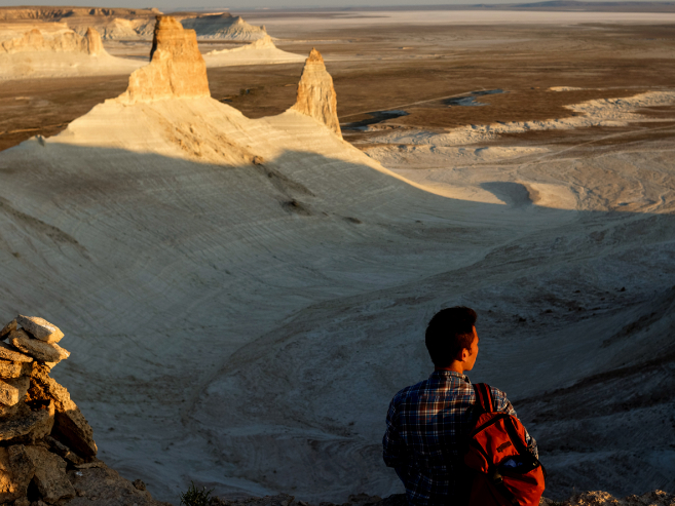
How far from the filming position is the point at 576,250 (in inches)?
764

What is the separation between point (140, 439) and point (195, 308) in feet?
19.4

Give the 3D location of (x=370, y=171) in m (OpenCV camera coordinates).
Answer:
(1.15, -2.82, 25.90)

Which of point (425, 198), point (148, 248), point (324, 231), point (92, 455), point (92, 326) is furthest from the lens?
point (425, 198)

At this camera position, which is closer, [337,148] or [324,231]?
[324,231]

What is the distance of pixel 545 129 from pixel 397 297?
97.6 ft

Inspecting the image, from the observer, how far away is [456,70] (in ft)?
255

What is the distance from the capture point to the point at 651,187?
28395 mm

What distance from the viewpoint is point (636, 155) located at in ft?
112

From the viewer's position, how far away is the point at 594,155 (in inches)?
1369

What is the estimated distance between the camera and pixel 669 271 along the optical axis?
16051 millimetres

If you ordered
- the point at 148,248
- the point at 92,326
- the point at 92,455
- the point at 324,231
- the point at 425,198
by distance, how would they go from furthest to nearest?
the point at 425,198 > the point at 324,231 > the point at 148,248 > the point at 92,326 > the point at 92,455

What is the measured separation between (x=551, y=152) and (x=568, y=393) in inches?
1110

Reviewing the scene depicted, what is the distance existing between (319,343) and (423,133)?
3000 centimetres

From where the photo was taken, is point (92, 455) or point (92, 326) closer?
point (92, 455)

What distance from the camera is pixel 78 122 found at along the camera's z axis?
20368 millimetres

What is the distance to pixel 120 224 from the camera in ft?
58.9

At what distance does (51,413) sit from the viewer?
6463mm

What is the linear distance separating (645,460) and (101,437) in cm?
683

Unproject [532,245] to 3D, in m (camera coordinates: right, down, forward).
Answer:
(5.45, -0.20, 20.50)

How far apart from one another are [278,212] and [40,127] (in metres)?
31.0

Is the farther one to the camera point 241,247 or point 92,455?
point 241,247

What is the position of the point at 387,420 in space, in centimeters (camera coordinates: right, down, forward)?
(28, 93, 417)
